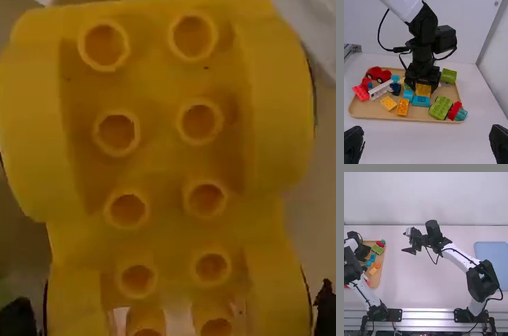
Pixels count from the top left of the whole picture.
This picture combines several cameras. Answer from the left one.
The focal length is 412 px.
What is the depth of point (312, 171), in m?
0.112
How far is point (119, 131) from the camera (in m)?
0.078
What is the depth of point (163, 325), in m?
0.091
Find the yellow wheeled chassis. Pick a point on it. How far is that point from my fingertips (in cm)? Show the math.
Where the fingertips would meet: pixel (177, 318), depth: about 9.5 cm
Yellow wheeled chassis: pixel (157, 160), depth: about 8.1 cm
Ahead = object depth - fingertip depth = 8.1 - 9.5 = -1.4 cm
Right of the fingertips: about -0.4 cm
Down from the fingertips: about -3.6 cm
Distance = sqrt(ahead^2 + right^2 + down^2) = sqrt((-1.4)^2 + (-0.4)^2 + (-3.6)^2) = 3.9 cm
